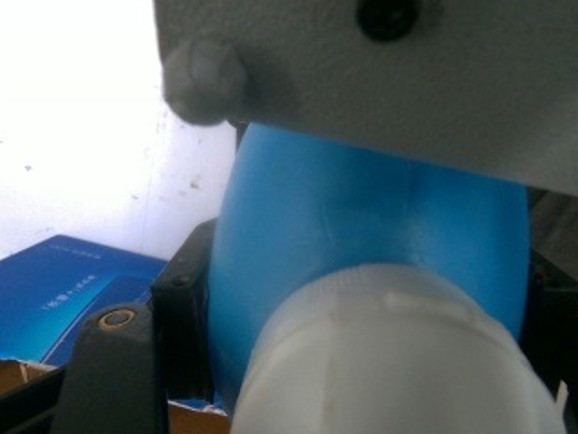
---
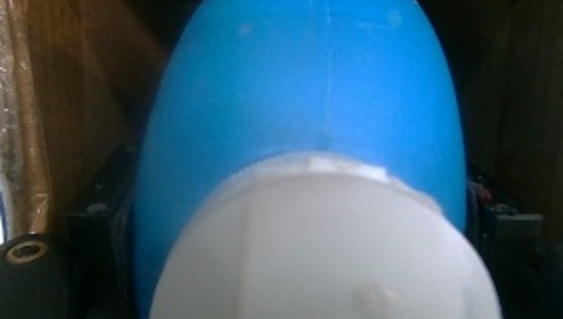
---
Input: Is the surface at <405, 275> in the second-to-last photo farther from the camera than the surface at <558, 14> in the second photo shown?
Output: Nope
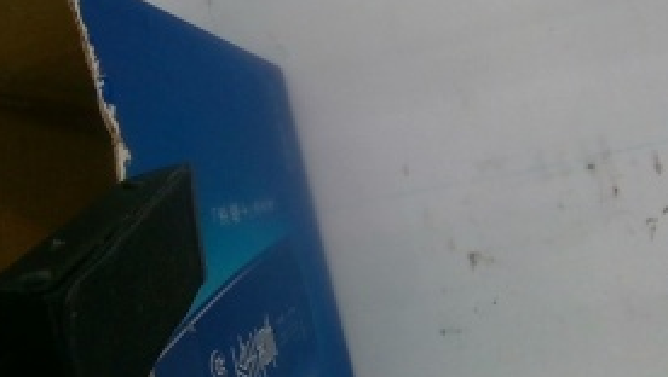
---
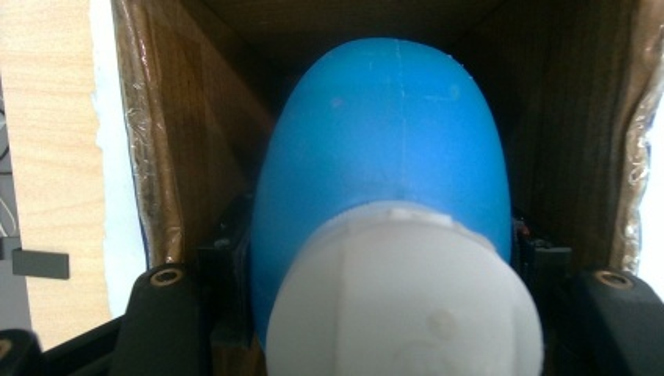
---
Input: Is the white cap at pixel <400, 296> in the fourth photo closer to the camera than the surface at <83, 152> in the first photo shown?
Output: Yep
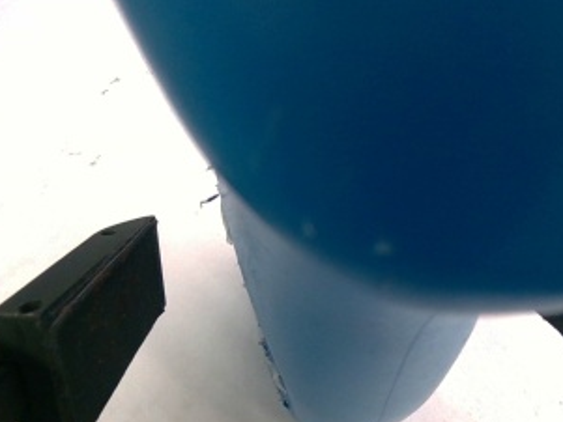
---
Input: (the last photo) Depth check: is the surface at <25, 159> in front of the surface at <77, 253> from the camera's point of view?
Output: Nope
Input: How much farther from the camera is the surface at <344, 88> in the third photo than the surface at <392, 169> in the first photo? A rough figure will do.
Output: 22 centimeters
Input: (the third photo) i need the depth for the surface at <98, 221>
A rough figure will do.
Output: 8 centimeters
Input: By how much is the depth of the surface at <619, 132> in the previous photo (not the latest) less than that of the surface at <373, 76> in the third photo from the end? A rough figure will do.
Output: 21 centimeters
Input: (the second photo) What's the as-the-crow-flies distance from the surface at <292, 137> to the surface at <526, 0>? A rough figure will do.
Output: 6 centimeters
